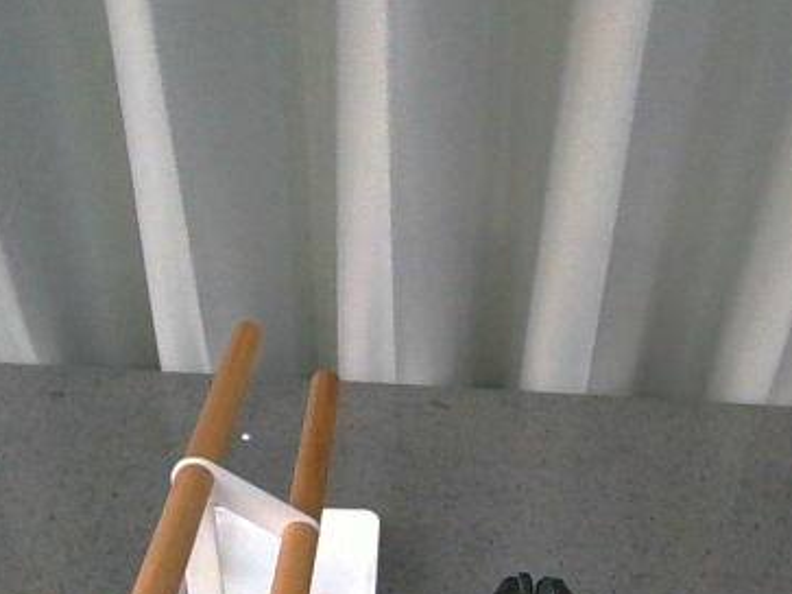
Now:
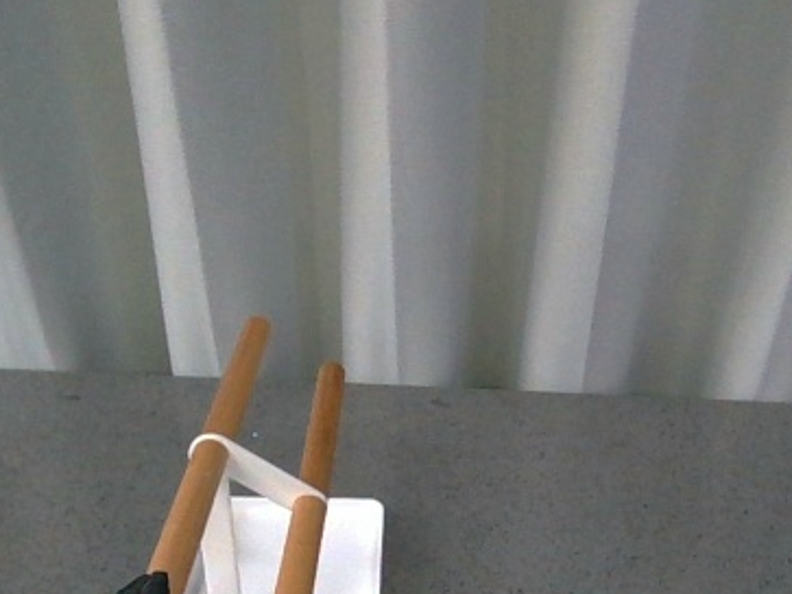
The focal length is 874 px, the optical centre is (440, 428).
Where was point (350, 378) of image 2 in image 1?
[345, 378]
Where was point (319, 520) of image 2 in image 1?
[311, 548]
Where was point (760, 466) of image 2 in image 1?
[770, 476]
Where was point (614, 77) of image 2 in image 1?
[627, 67]
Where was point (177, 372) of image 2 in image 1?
[166, 367]
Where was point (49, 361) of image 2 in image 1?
[32, 354]
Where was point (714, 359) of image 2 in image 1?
[723, 360]
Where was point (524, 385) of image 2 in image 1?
[526, 385]
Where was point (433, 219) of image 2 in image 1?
[434, 213]
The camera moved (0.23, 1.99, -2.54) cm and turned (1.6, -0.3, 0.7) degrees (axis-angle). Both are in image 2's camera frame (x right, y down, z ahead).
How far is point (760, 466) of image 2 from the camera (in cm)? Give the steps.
Match in image 1: (770, 476)
Lens distortion: small
Without the rotation = (770, 476) rotated by (-1.6, 0.3, -0.7) degrees = (777, 497)
Shift in y = 497 − 466 = 31 px
Pixels from centre = 497 − 428 = 69 px
Depth = (focal length × move down − pixels from centre × move ahead) ÷ shift = (874 × 1.99 − 69 × (-2.54)) ÷ 31 = (1739.26 − (-175.26)) ÷ 31 = 1914.52 ÷ 31 = 61.8 cm
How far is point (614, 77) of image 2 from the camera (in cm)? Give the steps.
Match in image 1: (627, 67)
Lens distortion: small
Without the rotation = (627, 67) rotated by (-1.6, 0.3, -0.7) degrees = (625, 93)
Shift in y = 93 − 77 = 16 px
Pixels from centre = 93 − 428 = -335 px
Depth = (focal length × move down − pixels from centre × move ahead) ÷ shift = (874 × 1.99 − (-335) × (-2.54)) ÷ 16 = (1739.26 − 850.9) ÷ 16 = 888.36 ÷ 16 = 55.5 cm
